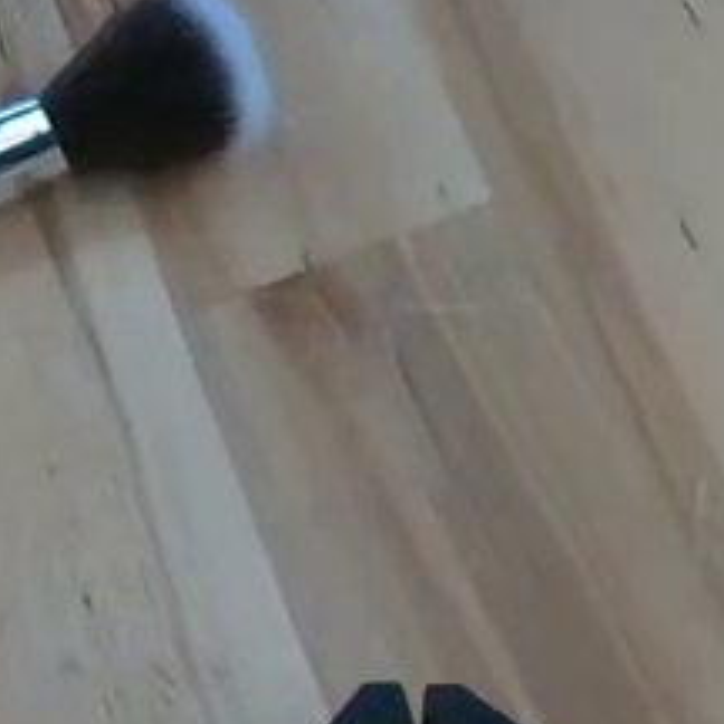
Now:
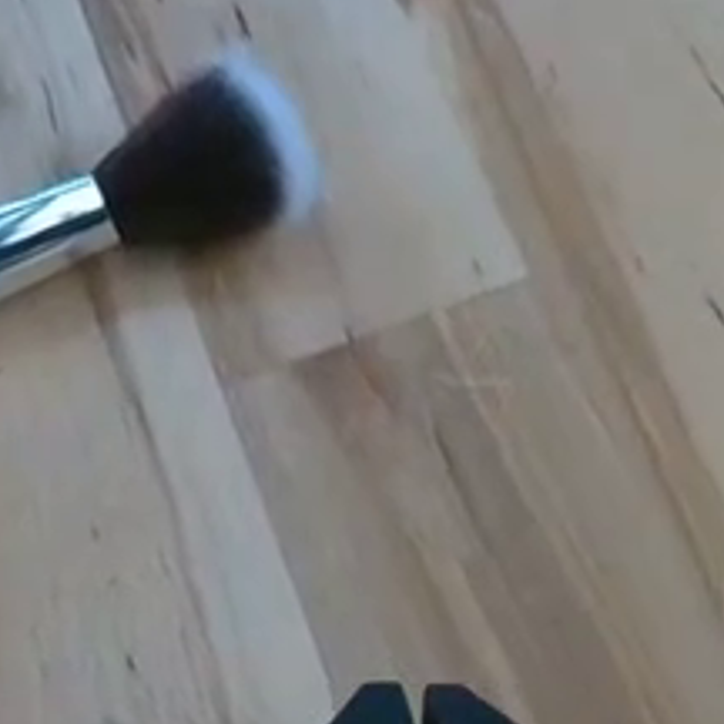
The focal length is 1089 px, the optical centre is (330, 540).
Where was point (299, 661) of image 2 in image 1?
[260, 597]
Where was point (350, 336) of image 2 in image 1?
[309, 263]
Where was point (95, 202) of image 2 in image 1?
[43, 127]
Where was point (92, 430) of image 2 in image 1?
[46, 364]
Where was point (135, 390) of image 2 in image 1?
[90, 322]
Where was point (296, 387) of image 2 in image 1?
[255, 316]
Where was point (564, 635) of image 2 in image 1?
[533, 564]
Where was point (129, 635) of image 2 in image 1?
[86, 572]
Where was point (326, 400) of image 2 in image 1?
[286, 330]
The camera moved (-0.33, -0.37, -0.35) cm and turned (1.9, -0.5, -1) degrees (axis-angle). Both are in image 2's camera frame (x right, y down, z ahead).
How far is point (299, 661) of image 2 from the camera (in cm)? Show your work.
In image 1: (260, 597)
Lens distortion: small
Without the rotation = (260, 597) rotated by (-1.9, 0.5, 1) degrees = (268, 632)
Disparity in x = 268 - 299 = -31 px
Pixels from centre = 268 - 330 = -62 px
Depth = (focal length * move right - pixels from centre * move ahead) / disparity = (1089 * (-0.33) - (-62) * (-0.35)) / (-31) = (-359.37 - 21.7) / (-31) = -381.07 / (-31) = 12.3 cm
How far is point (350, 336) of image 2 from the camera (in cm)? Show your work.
In image 1: (309, 263)
Lens distortion: small
Without the rotation = (309, 263) rotated by (-1.9, 0.5, 1) degrees = (323, 301)
Disparity in y = 301 - 336 = -35 px
Pixels from centre = 301 - 540 = -239 px
Depth = (focal length * move down - pixels from centre * move ahead) / disparity = (1089 * (-0.37) - (-239) * (-0.35)) / (-35) = (-402.93 - 83.65) / (-35) = -486.58 / (-35) = 13.9 cm
